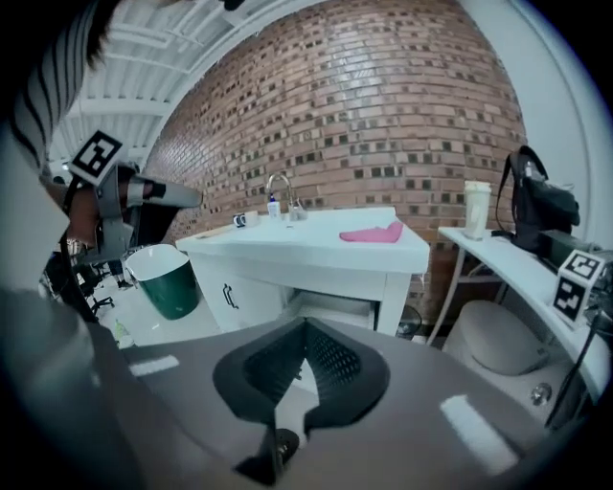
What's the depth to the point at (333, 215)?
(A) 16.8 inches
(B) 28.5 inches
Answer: B
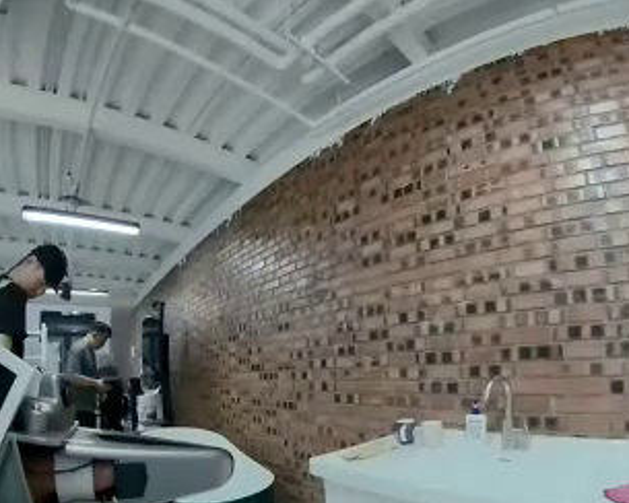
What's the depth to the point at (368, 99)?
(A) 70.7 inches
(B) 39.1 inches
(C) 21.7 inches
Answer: A
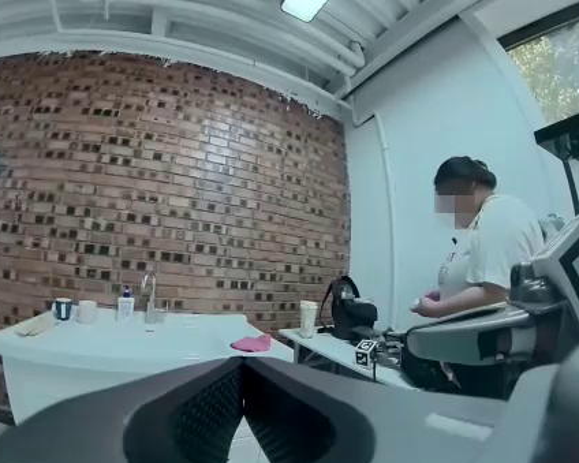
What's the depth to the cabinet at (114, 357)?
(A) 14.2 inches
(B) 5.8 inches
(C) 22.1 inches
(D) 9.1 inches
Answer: A
